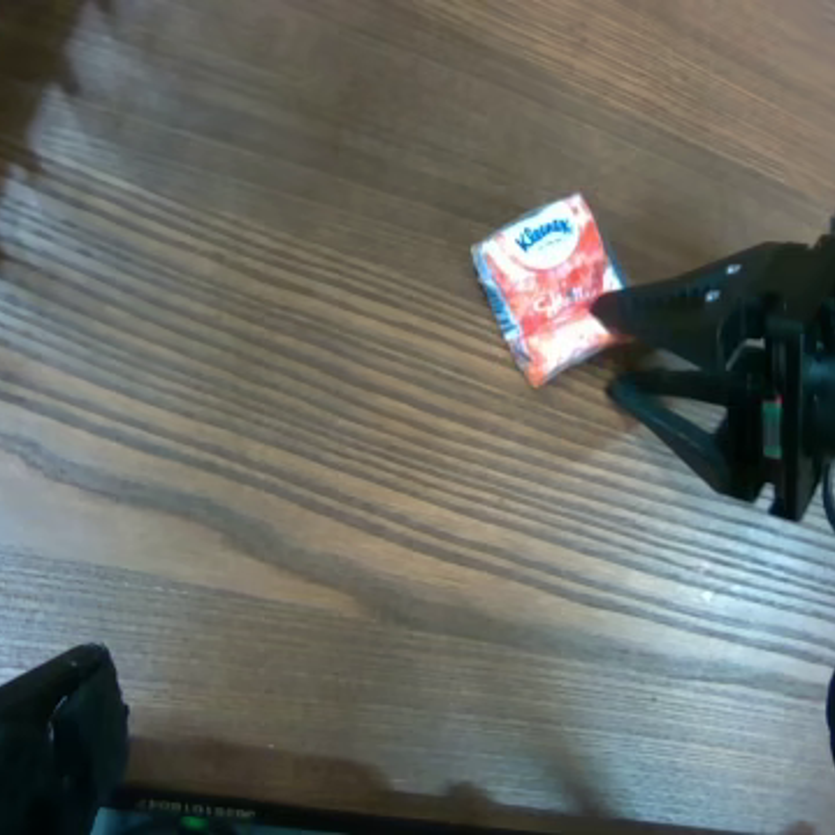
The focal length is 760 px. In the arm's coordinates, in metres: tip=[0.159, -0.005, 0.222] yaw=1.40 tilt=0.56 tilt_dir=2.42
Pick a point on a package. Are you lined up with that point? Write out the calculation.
Package: at (546, 265)
Spot straight below the gripper: (310, 502)
Error right in the picture ≈ 0.096 m
Error up in the picture ≈ 0.103 m
Picture right, in the arm's axes = (cos(yaw), sin(yaw)) = (cos(1.40), sin(1.40)) = (0.170, 0.985)
Picture up, in the arm's axes = (-sin(yaw), cos(yaw)) = (-0.985, 0.170)
Move = error right · picture right + error up · picture up = 0.096 · (0.170, 0.985) + 0.103 · (-0.985, 0.170) = (-0.085, 0.112) m
Goal = tip + move = (0.159, -0.005) + (-0.085, 0.112) = (0.074, 0.107) m
Distance to move = √((-0.085)² + 0.112²) = 0.141 m
Lined up (within 0.02 m)? 0.141 ≥ 0.02, so no
